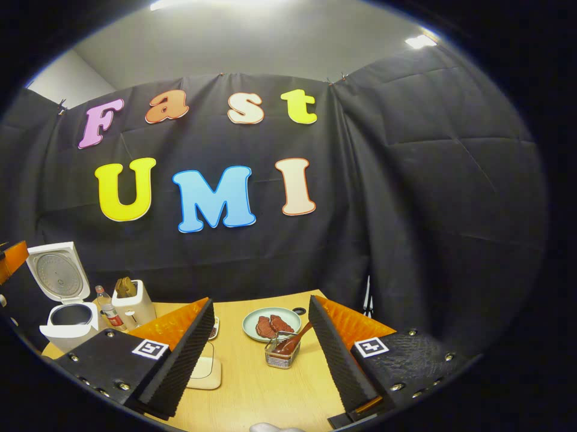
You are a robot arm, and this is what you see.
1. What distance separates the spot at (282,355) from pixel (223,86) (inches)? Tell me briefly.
Roughly 52.5 inches in a straight line.
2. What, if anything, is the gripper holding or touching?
The gripper does not appear to be holding anything between its open jaws.
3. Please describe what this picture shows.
The picture shows a wide-angle view past two open gripper jaws towards a wooden table with a plate of dark reddish-brown food, an open white appliance and other small items, in front of a black curtain bearing the colourful letters "Fast UMI".
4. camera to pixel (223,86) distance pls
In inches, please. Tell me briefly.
It's 31.5 inches away.
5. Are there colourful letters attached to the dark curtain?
Yes, there are colourful letters attached to the dark curtain.
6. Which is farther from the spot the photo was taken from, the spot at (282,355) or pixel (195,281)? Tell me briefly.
pixel (195,281)
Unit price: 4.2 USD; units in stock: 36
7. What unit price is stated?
4.2 USD
